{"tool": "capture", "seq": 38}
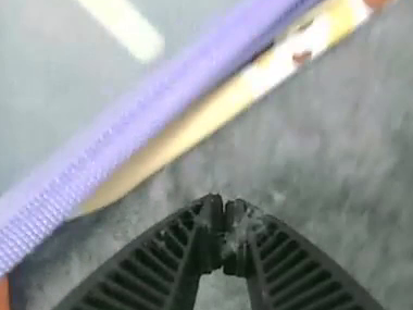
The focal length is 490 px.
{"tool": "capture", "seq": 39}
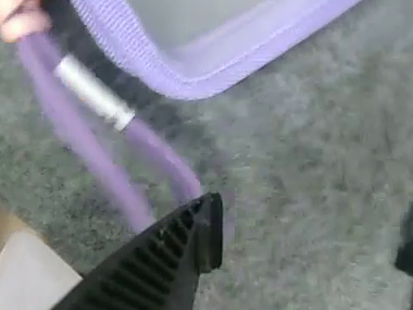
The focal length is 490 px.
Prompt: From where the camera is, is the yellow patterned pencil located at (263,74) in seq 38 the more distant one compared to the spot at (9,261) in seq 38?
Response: Yes.

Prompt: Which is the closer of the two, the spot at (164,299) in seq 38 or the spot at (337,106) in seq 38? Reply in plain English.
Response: Comparing the spot at (164,299) in seq 38 and the spot at (337,106) in seq 38, the smaller distance from the camera belongs to the spot at (164,299) in seq 38.

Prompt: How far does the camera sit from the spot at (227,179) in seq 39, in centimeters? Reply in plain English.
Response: From the lens, the spot at (227,179) in seq 39 is about 20.9 cm away.

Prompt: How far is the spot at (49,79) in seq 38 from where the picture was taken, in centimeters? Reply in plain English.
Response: Judging by eye, the spot at (49,79) in seq 38 is 16.4 cm from the camera.

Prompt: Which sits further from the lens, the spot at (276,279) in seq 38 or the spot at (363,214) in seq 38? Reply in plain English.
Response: Comparing the spot at (276,279) in seq 38 and the spot at (363,214) in seq 38, the more distant object is the spot at (363,214) in seq 38.

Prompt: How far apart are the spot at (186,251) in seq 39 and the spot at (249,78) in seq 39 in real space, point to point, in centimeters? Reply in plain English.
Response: The segment joining the spot at (186,251) in seq 39 and the spot at (249,78) in seq 39 has a length of 10.4 cm.

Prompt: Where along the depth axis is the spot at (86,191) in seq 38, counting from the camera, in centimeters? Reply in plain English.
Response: From where the picture was taken, the spot at (86,191) in seq 38 is about 13.0 cm away.

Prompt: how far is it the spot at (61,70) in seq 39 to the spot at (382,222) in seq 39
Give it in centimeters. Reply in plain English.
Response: The distance separating the spot at (61,70) in seq 39 and the spot at (382,222) in seq 39 is roughly 15.6 cm.

